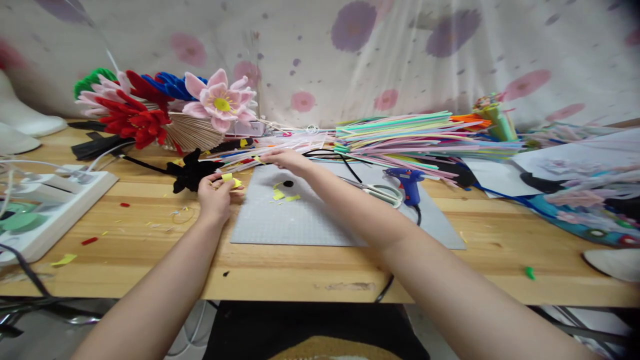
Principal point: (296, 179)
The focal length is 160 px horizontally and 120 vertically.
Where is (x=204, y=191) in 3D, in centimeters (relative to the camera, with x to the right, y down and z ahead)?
(-16.7, 2.8, 28.7)

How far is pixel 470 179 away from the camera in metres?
0.45

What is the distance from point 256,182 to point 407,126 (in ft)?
1.52

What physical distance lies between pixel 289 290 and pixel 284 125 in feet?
1.94

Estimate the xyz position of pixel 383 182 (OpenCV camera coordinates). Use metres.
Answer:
(0.229, 0.010, 0.421)

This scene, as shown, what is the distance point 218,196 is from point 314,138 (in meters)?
0.39

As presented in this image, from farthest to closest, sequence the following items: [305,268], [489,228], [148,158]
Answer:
1. [148,158]
2. [489,228]
3. [305,268]

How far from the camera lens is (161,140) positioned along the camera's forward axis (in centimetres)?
33.1

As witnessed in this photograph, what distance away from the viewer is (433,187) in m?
0.43

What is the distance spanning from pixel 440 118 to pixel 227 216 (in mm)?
628

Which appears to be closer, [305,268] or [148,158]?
[305,268]

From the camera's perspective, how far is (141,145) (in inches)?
13.02

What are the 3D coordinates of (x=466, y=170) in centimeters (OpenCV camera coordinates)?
(49.1, -3.6, 46.1)

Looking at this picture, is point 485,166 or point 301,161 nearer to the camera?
point 301,161

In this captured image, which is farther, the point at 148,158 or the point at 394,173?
the point at 148,158

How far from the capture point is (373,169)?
0.47 m

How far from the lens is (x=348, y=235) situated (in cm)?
30.4

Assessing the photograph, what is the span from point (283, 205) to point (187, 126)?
1.120ft

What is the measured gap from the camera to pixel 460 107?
1.662ft

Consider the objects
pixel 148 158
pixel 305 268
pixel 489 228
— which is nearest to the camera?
pixel 305 268

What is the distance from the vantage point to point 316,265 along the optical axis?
0.27 metres

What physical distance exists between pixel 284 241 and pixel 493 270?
373 millimetres

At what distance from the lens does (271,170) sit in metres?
0.43
